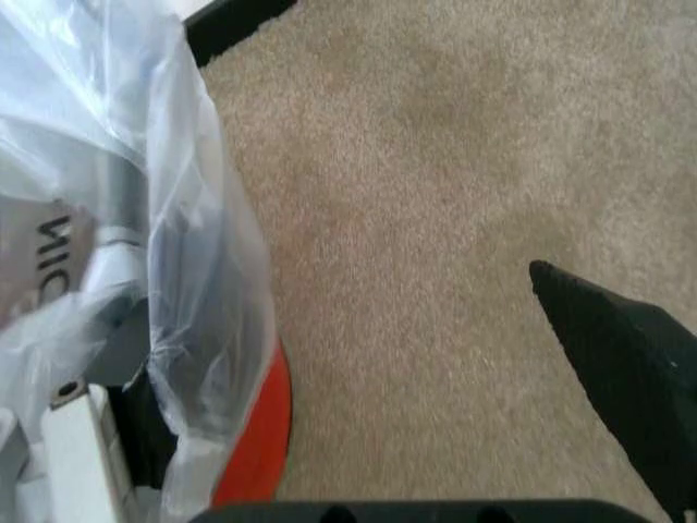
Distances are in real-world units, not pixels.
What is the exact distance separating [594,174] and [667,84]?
0.353 feet

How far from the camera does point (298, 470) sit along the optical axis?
31.6 centimetres

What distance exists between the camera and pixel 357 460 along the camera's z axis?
1.017 ft

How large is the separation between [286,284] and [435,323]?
0.496ft

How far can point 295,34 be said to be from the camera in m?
0.453

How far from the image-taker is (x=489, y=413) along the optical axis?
0.302 m

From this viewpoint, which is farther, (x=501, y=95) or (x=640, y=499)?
(x=501, y=95)

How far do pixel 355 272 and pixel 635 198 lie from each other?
0.268 metres

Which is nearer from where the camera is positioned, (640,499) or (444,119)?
(640,499)

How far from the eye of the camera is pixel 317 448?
0.318 m

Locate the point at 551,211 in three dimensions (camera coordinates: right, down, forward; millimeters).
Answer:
(198, -38, 337)

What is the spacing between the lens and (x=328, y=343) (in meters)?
0.343

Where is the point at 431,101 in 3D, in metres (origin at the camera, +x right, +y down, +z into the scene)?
(0.097, -0.137, 0.396)

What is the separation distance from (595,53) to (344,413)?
38.6cm

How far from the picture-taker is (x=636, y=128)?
34.5cm

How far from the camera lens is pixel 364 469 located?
1.007 ft

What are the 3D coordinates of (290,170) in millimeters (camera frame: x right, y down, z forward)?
(-63, -80, 402)

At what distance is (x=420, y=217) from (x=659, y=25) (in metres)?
0.298

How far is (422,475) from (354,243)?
0.174m

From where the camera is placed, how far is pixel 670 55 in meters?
0.359
